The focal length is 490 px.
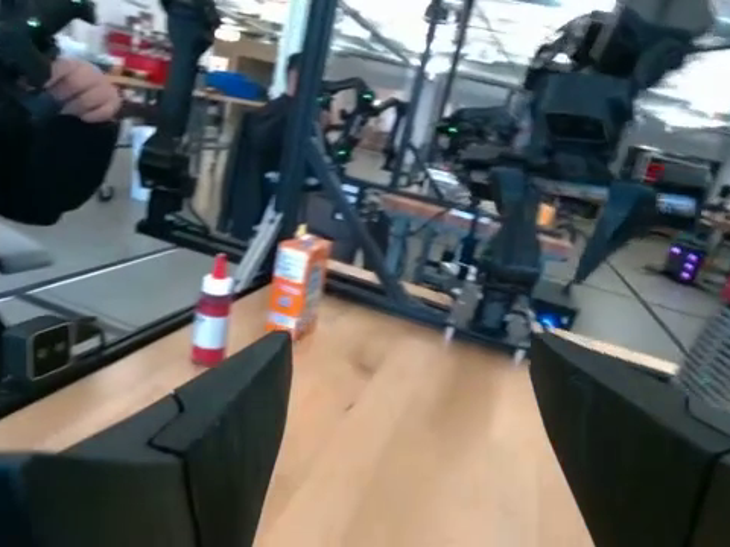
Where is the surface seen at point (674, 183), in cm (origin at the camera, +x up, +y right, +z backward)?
(6.3, 21.5, -34.0)

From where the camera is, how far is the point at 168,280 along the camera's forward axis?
9.537 feet

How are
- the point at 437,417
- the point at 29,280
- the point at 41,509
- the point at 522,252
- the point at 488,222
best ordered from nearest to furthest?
1. the point at 41,509
2. the point at 437,417
3. the point at 522,252
4. the point at 488,222
5. the point at 29,280

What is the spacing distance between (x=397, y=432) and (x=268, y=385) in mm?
425

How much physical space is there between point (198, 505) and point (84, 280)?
9.831 feet

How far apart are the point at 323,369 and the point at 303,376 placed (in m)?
0.029

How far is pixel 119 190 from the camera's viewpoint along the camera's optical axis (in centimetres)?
444.6

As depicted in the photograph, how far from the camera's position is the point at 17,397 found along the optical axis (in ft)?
1.350

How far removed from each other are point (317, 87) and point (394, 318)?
37.3 centimetres

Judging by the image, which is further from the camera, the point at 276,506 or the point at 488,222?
the point at 488,222

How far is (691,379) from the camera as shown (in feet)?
1.997

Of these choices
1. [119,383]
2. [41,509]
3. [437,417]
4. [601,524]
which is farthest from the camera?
[437,417]

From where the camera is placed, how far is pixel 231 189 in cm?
226.3

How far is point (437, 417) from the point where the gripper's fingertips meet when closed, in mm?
446

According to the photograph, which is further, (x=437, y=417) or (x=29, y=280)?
(x=29, y=280)

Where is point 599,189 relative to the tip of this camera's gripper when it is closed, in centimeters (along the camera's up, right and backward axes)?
(8.2, 16.8, -26.5)

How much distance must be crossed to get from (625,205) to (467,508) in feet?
0.881

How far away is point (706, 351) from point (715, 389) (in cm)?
5.4

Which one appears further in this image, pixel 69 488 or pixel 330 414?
pixel 330 414

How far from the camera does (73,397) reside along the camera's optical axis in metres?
0.434

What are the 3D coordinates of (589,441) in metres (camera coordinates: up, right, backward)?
(-0.029, 0.038, -0.084)

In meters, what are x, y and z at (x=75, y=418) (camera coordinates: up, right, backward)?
(-0.120, -0.239, -0.409)

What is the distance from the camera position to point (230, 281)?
514mm

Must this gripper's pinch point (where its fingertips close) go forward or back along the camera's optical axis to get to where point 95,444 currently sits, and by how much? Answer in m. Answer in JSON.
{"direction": "back", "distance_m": 0.047}

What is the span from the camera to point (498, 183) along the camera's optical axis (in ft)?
1.342

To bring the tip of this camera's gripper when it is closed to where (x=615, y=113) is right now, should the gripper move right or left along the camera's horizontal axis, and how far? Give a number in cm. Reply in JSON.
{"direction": "right", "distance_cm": 16.3}

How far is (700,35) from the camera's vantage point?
34.8 centimetres
